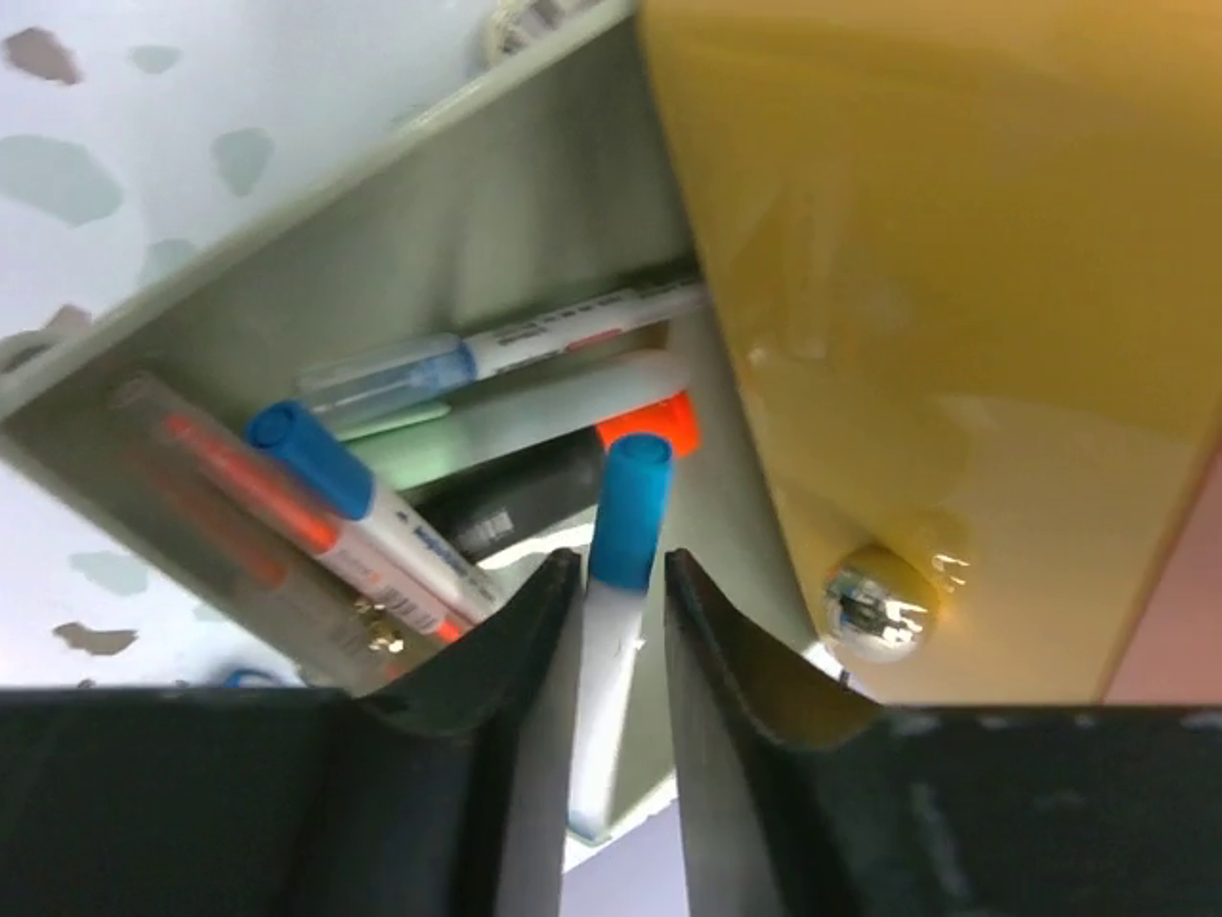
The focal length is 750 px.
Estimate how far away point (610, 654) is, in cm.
13.7
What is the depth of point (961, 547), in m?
0.132
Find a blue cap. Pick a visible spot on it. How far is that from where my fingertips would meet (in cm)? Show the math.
Where the fingertips would meet: at (619, 561), depth ≈ 14.9 cm
Blue cap: at (638, 467), depth ≈ 12.4 cm
Ahead = object depth - fingertip depth = 12.4 - 14.9 = -2.5 cm
Right of the fingertips ≈ 0.3 cm
Down from the fingertips ≈ -1.8 cm
Distance = sqrt(ahead^2 + right^2 + down^2) = sqrt((-2.5)^2 + 0.3^2 + (-1.8)^2) = 3.1 cm
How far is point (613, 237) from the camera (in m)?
0.204
